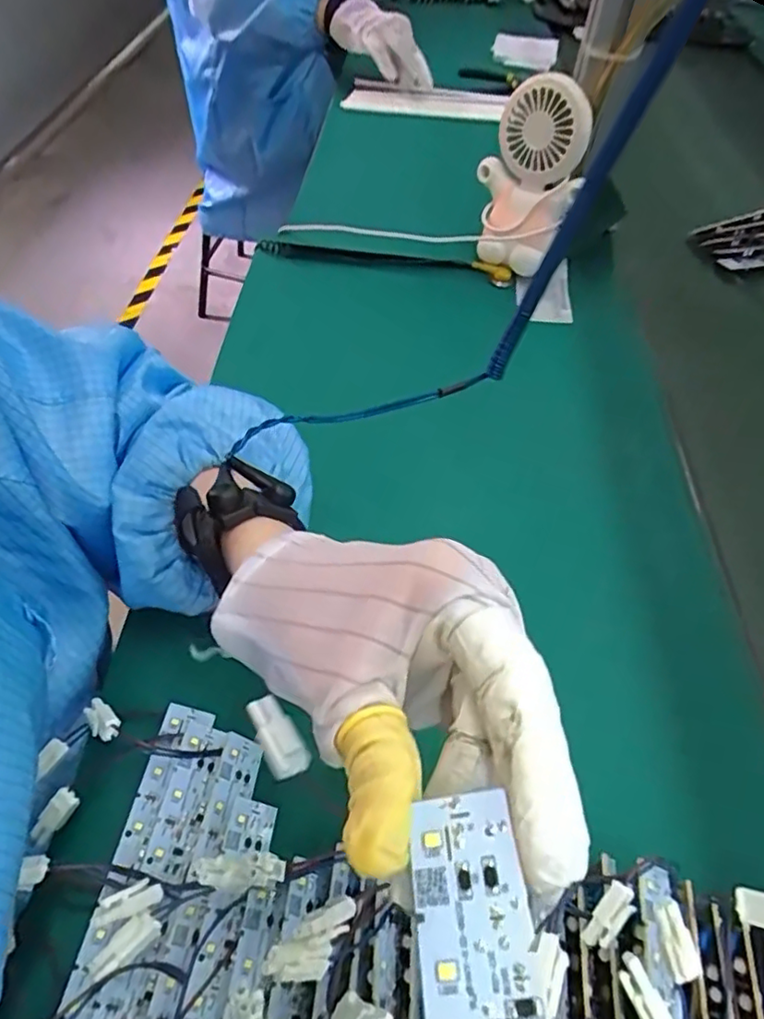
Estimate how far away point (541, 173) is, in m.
0.48
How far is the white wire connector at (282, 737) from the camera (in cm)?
18.7
